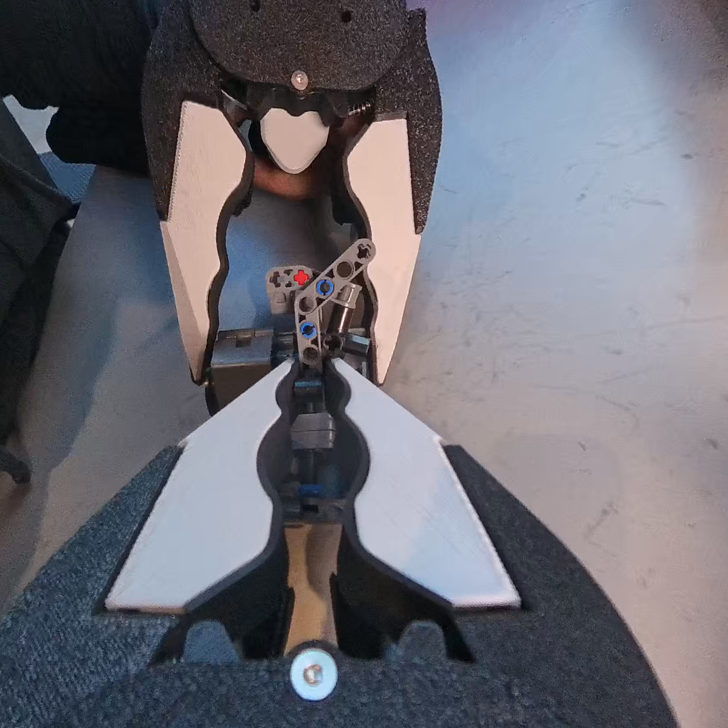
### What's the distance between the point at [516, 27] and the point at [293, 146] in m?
about 0.203 m

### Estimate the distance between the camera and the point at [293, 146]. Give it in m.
about 0.184 m

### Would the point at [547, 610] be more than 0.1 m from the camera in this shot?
no

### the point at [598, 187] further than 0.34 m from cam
no

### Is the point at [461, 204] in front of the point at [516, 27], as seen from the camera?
yes

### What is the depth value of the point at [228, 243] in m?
about 0.254 m

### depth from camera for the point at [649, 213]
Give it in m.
about 0.221 m

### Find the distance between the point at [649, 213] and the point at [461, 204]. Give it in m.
about 0.085 m

